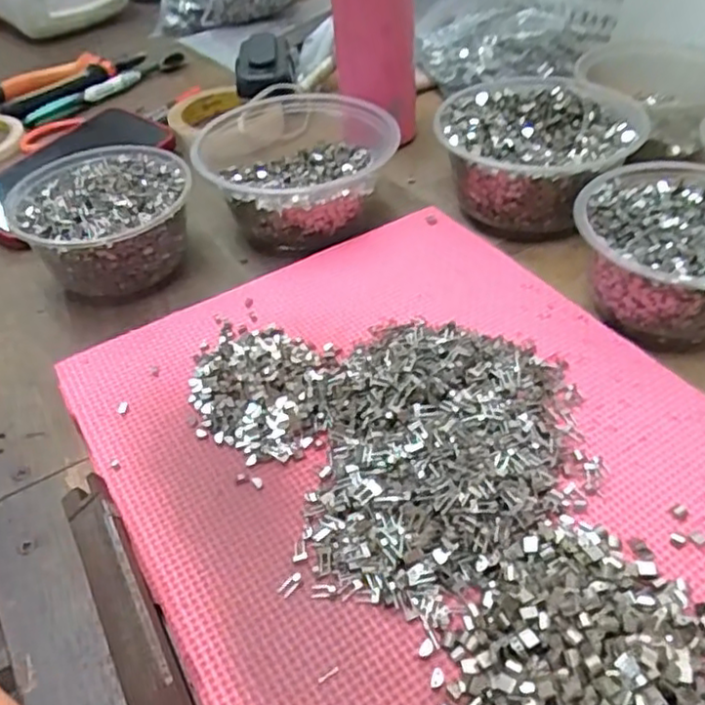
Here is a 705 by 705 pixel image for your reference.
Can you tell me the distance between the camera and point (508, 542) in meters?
0.280

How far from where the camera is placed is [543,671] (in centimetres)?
23.8

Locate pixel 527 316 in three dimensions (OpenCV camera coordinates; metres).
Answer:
(0.100, -0.020, 0.388)

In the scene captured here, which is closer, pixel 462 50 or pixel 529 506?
pixel 529 506

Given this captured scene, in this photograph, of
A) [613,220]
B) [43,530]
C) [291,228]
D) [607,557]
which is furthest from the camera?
[291,228]

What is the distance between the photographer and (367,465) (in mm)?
303

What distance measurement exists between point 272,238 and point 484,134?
0.516ft

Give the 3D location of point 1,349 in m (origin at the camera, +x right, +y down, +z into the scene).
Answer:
(-0.215, -0.002, 0.417)

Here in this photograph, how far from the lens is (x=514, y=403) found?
0.318m

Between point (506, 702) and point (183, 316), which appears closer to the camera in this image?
point (506, 702)

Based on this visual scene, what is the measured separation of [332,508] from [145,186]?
245mm

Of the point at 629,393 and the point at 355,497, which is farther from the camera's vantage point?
the point at 629,393

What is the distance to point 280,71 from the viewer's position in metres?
0.600

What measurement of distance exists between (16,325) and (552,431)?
0.328 m

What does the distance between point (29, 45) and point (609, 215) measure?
0.755 metres

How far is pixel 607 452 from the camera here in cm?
31.9

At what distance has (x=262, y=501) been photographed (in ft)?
1.020

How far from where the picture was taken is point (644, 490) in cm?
30.4

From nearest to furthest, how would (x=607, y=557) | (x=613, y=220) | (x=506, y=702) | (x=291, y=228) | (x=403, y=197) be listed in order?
(x=506, y=702) < (x=607, y=557) < (x=613, y=220) < (x=291, y=228) < (x=403, y=197)

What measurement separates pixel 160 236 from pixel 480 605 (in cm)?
28.0

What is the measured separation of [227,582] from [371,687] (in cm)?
7.3

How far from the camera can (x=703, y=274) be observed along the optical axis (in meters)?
0.336

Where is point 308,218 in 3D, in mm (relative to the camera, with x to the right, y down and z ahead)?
(-28, -86, 437)
